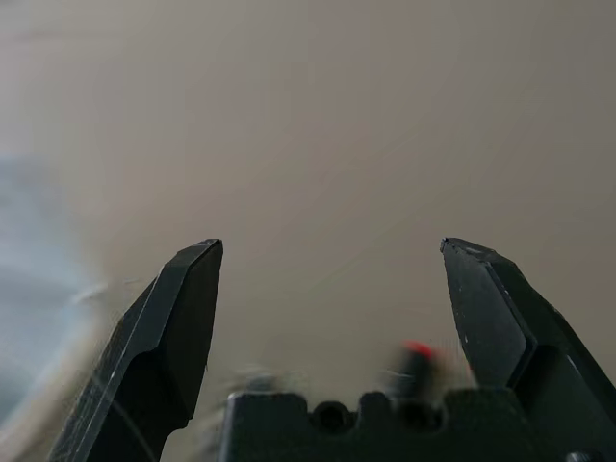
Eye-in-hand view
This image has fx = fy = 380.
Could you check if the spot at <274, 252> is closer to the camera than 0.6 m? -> yes
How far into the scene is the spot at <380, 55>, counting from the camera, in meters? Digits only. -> 0.415
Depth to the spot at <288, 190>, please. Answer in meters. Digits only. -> 0.290
